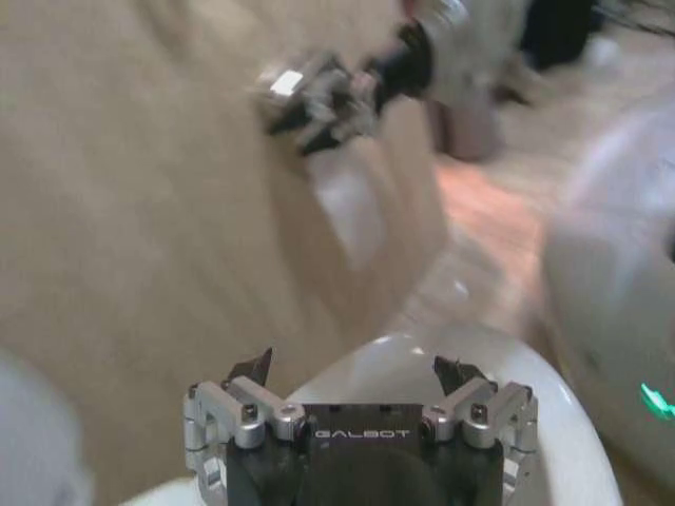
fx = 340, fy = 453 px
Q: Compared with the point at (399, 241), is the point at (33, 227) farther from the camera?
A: No
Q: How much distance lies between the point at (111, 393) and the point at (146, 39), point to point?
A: 44 centimeters
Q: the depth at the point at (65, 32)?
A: 45 centimeters
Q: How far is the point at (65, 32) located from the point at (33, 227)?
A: 21 centimeters
